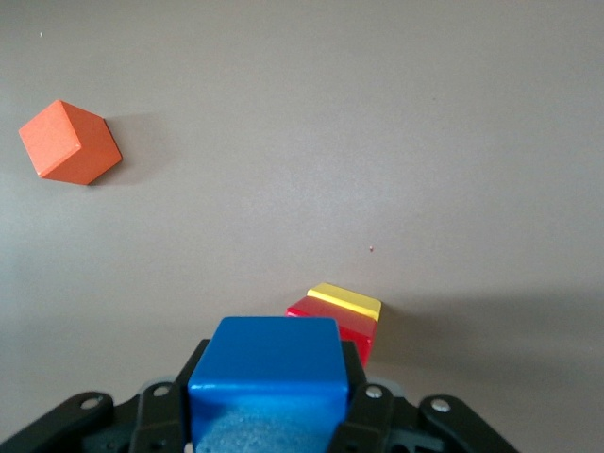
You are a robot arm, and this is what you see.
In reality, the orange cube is 7.3 cm wide.
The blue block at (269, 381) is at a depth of 11.4 cm.
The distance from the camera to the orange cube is 30.5 cm.
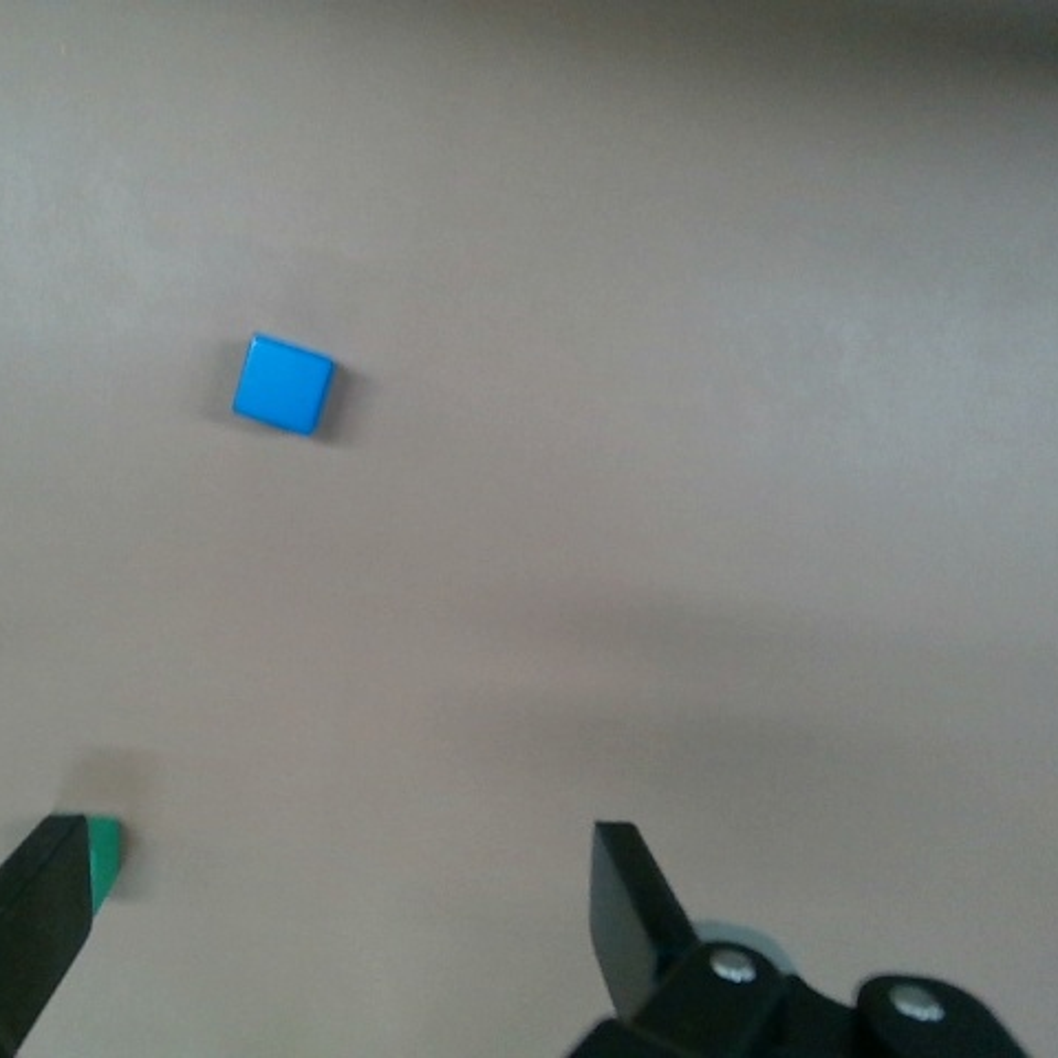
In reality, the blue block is 5.0 cm wide.
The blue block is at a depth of 49.6 cm.
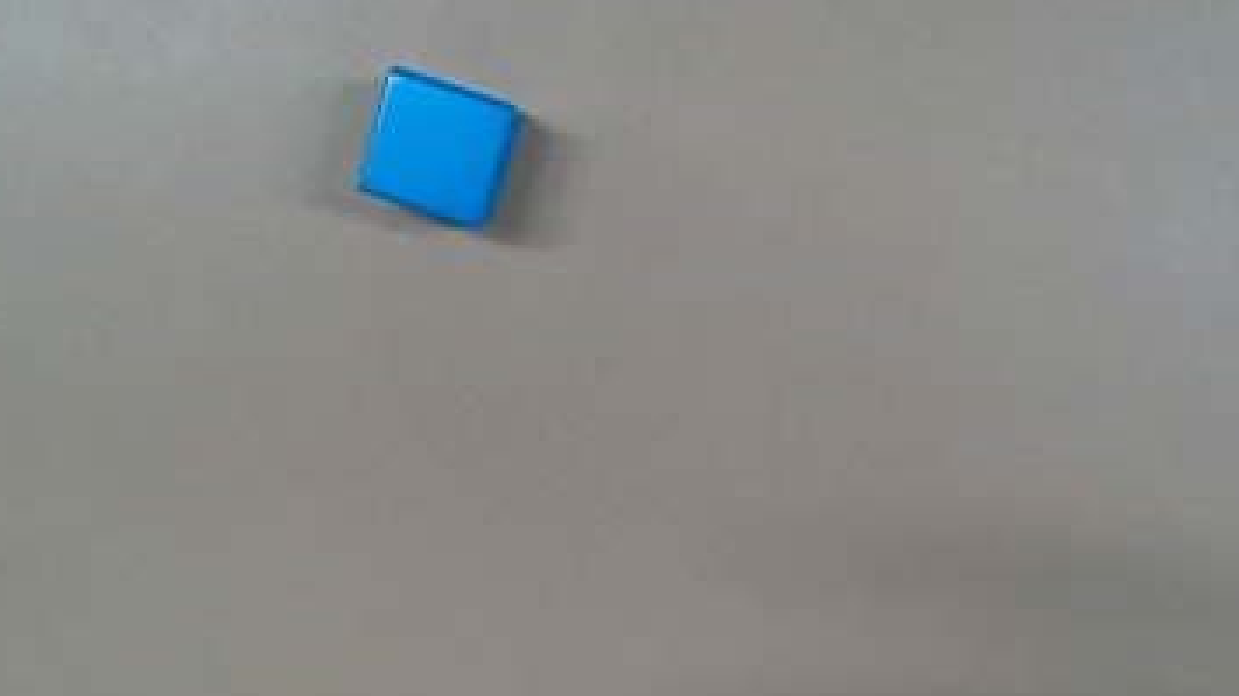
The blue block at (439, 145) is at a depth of 50.1 cm.
